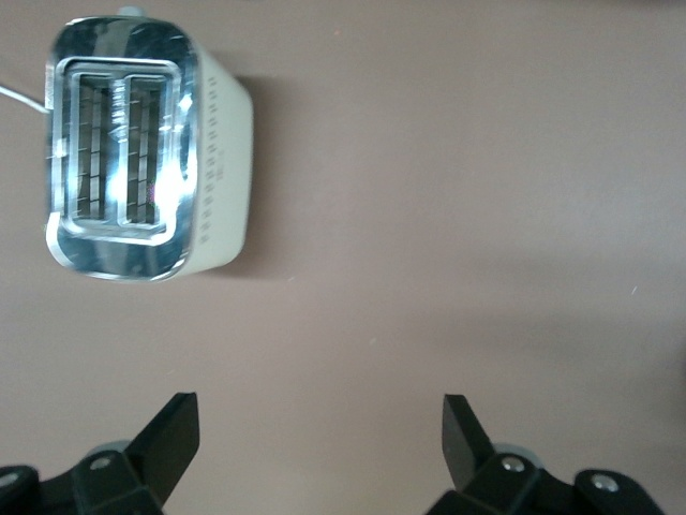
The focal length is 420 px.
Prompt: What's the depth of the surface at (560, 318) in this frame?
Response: 54.1 cm

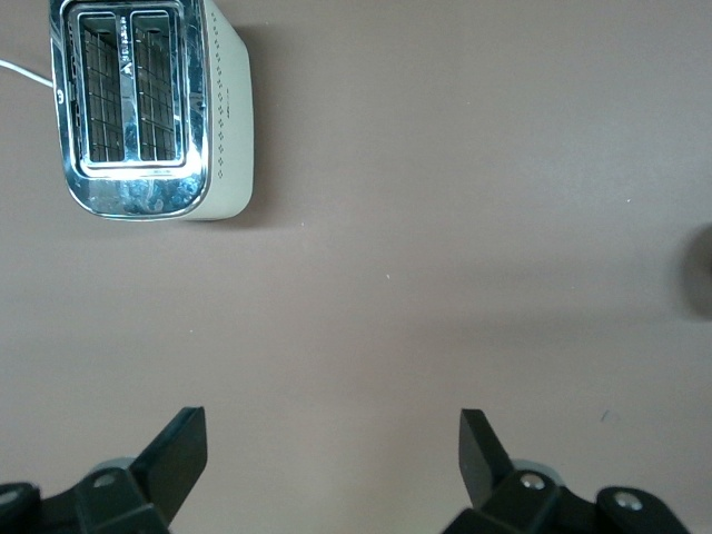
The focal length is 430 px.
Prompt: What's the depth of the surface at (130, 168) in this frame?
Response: 42.7 cm

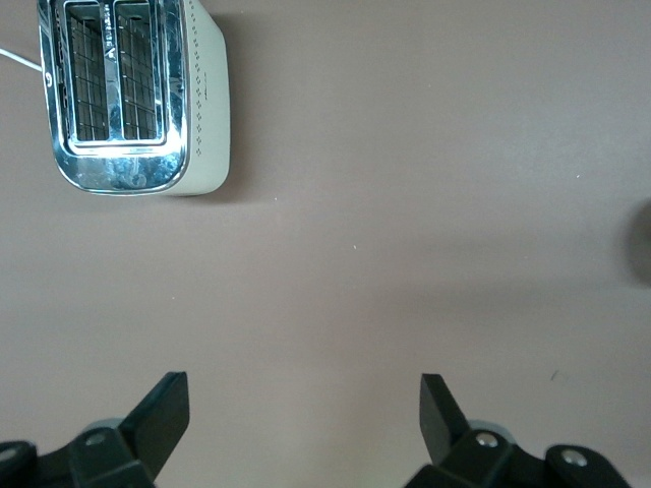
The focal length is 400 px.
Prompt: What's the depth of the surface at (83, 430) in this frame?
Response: 65.9 cm

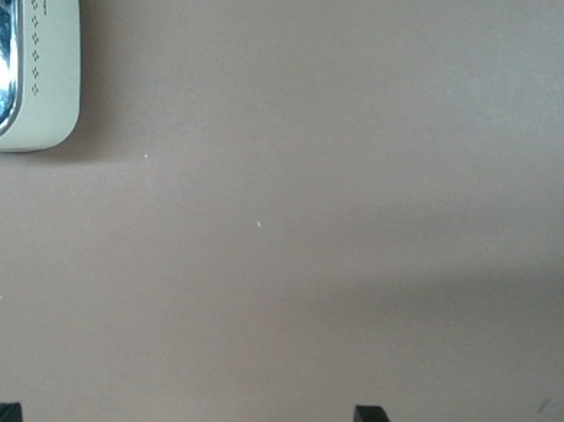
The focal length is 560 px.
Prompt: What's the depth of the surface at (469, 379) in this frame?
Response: 63.4 cm

